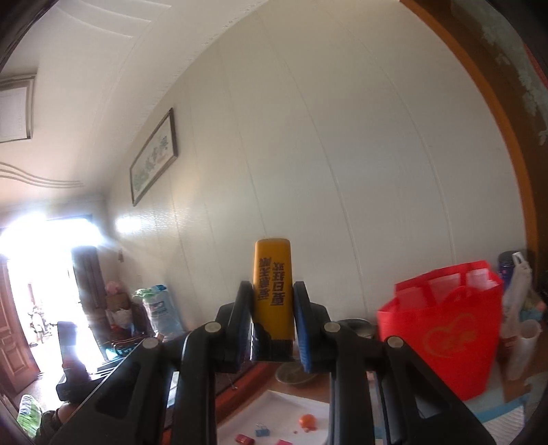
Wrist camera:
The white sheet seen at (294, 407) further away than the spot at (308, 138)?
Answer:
no
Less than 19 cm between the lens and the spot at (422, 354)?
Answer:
no
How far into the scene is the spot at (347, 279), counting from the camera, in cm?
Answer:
Estimated at 79.6 cm.
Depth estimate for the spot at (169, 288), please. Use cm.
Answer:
Close to 165.4 cm.
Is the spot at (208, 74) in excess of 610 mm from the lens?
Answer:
yes
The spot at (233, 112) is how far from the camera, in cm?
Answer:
About 104.9 cm from the camera.
